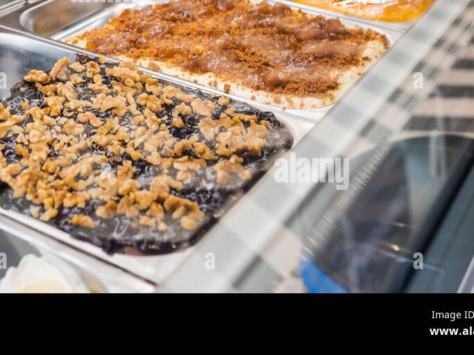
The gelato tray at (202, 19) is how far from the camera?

105.2 centimeters

